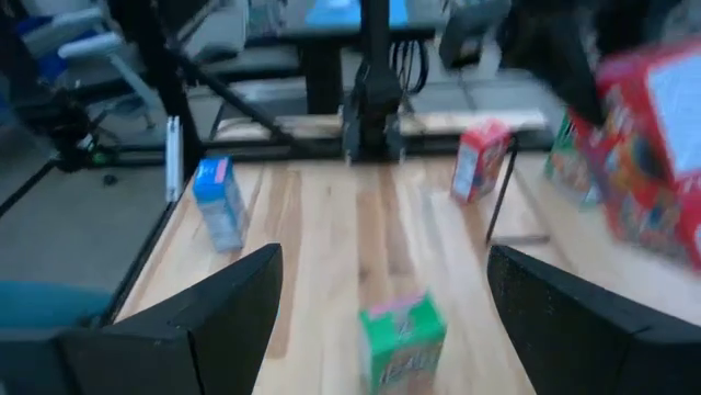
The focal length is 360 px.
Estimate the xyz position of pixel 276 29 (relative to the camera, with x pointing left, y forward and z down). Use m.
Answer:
(0.251, 1.122, -0.544)

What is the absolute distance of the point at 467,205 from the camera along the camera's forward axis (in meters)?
0.61

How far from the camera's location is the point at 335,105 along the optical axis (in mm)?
1137

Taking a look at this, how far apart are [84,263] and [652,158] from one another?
6.654 feet

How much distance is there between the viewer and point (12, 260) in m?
1.65

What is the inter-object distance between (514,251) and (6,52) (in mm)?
826

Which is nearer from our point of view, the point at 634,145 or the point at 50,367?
the point at 50,367

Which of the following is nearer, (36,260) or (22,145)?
(36,260)

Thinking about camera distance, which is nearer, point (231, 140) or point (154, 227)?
point (154, 227)

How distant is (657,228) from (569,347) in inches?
7.64

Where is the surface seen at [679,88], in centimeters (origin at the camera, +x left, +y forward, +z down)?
(-16.5, 17.9, -5.7)

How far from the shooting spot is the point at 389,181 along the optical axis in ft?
2.19

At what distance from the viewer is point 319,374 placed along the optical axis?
1.326 feet

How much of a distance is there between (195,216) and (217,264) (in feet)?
0.42

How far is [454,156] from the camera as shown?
0.72m

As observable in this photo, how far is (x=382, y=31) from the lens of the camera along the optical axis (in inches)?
22.59

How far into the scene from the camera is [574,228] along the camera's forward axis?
0.55 meters
